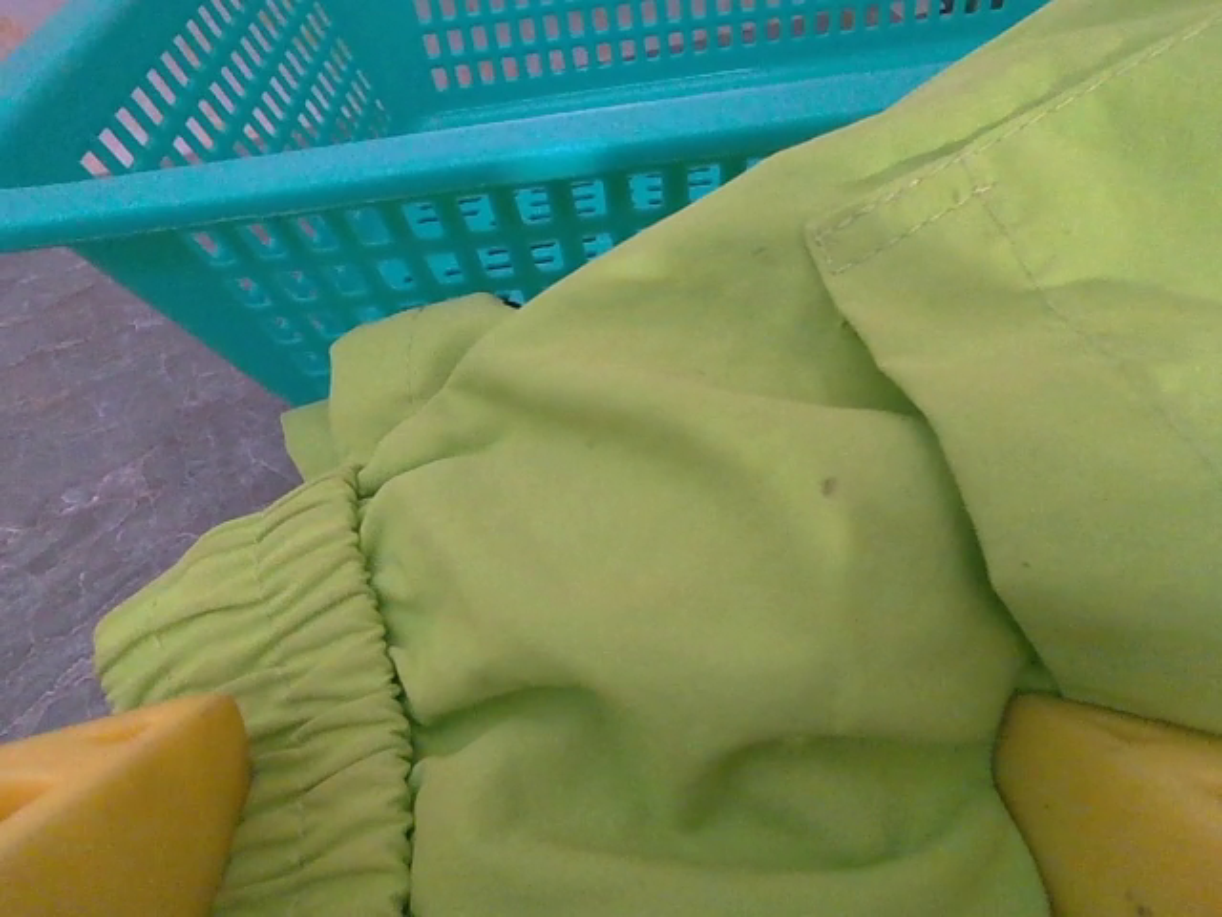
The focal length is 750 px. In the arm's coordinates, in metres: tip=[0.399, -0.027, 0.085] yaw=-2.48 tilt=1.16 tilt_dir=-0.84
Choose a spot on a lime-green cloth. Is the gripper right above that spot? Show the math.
Lime-green cloth: pixel (669, 575)
Going straight down, the gripper lands at: (621, 733)
Offset right in the picture ≈ 0.008 m
Offset up in the picture ≈ 0.010 m
Picture right, in the arm's axes = (cos(yaw), sin(yaw)) = (cos(-2.48), sin(-2.48)) = (-0.789, -0.614)
Picture up, in the arm's axes = (-sin(yaw), cos(yaw)) = (0.614, -0.789)
Move = offset right · picture right + offset up · picture up = 0.008 · (-0.789, -0.614) + 0.010 · (0.614, -0.789) = (0.000, -0.013) m
New position = tip + move = (0.399, -0.027) + (0.000, -0.013) = (0.399, -0.040) m
Length of the move = √(0.000² + (-0.013)²) = 0.013 m
Lined up (within 0.02 m)? 0.013 < 0.02, so yes
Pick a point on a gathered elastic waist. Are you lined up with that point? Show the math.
Gathered elastic waist: pixel (270, 640)
Going straight down, the gripper lands at: (621, 733)
Offset right in the picture ≈ -0.045 m
Offset up in the picture ≈ 0.009 m
Picture right, in the arm's axes = (cos(yaw), sin(yaw)) = (cos(-2.48), sin(-2.48)) = (-0.789, -0.614)
Picture up, in the arm's axes = (-sin(yaw), cos(yaw)) = (0.614, -0.789)
Move = offset right · picture right + offset up · picture up = -0.045 · (-0.789, -0.614) + 0.009 · (0.614, -0.789) = (0.041, 0.021) m
New position = tip + move = (0.399, -0.027) + (0.041, 0.021) = (0.440, -0.006) m
Length of the move = √(0.041² + 0.021²) = 0.046 m
Lined up (within 0.02 m)? 0.046 ≥ 0.02, so no
